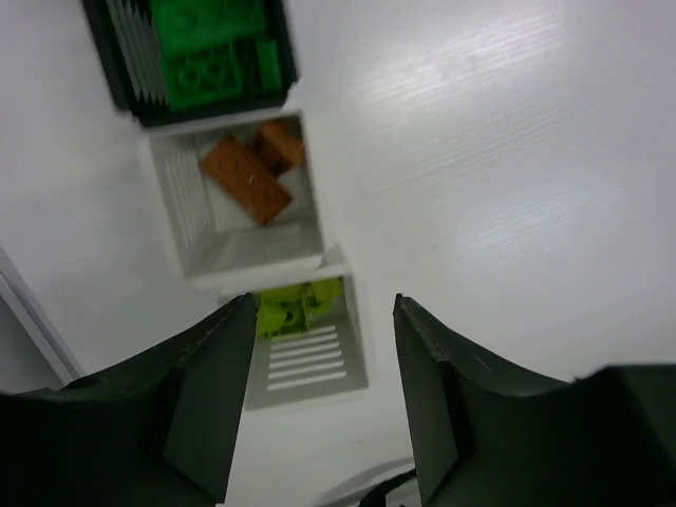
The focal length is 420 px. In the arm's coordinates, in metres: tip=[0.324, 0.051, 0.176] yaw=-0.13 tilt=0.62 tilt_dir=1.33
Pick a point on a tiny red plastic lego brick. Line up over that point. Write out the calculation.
Tiny red plastic lego brick: pixel (230, 164)
Spot straight below the gripper: (318, 254)
Gap right in the picture ≈ -0.057 m
Gap up in the picture ≈ 0.045 m
Picture right, in the arm's axes = (cos(yaw), sin(yaw)) = (cos(-0.13), sin(-0.13)) = (0.992, -0.130)
Picture up, in the arm's axes = (-sin(yaw), cos(yaw)) = (0.130, 0.992)
Move = gap right × picture right + gap up × picture up = -0.057 × (0.992, -0.130) + 0.045 × (0.130, 0.992) = (-0.051, 0.052) m
New position = tip + move = (0.324, 0.051) + (-0.051, 0.052) = (0.273, 0.103) m
Distance to move = √((-0.051)² + 0.052²) = 0.073 m
Lined up before moving (within 0.02 m)? 0.073 ≥ 0.02, so no
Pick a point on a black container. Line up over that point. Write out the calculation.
Black container: pixel (120, 23)
Spot straight below the gripper: (318, 254)
Gap right in the picture ≈ -0.089 m
Gap up in the picture ≈ 0.112 m
Picture right, in the arm's axes = (cos(yaw), sin(yaw)) = (cos(-0.13), sin(-0.13)) = (0.992, -0.130)
Picture up, in the arm's axes = (-sin(yaw), cos(yaw)) = (0.130, 0.992)
Move = gap right × picture right + gap up × picture up = -0.089 × (0.992, -0.130) + 0.112 × (0.130, 0.992) = (-0.074, 0.123) m
New position = tip + move = (0.324, 0.051) + (-0.074, 0.123) = (0.250, 0.174) m
Distance to move = √((-0.074)² + 0.123²) = 0.144 m
Lined up before moving (within 0.02 m)? 0.144 ≥ 0.02, so no
